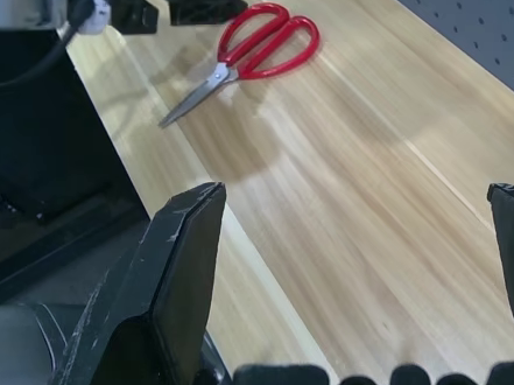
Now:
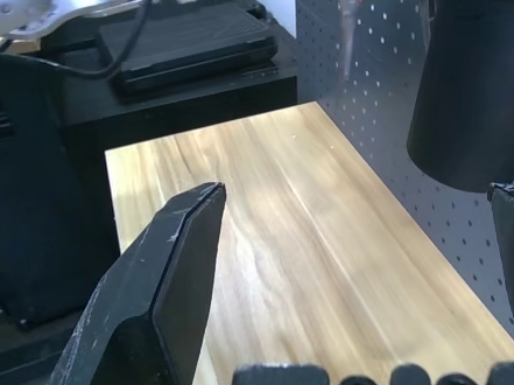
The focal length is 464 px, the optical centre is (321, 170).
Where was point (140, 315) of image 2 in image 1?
on the gripper
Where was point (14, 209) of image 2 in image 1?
out of view
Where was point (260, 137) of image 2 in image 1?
out of view
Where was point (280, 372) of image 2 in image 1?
on the gripper
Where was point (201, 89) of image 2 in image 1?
out of view
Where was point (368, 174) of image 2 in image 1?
out of view
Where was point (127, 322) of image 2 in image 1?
on the gripper
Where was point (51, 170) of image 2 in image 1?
out of view
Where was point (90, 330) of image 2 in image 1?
on the gripper
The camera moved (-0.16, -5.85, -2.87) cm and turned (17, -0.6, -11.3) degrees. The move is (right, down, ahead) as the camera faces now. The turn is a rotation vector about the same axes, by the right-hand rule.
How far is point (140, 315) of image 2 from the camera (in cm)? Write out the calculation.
Match in image 1: it moves with the camera, so can't triangulate
Depth ≈ 7.7 cm
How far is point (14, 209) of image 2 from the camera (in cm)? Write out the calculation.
Match in image 1: out of view, so can't triangulate
Depth ≈ 82.9 cm
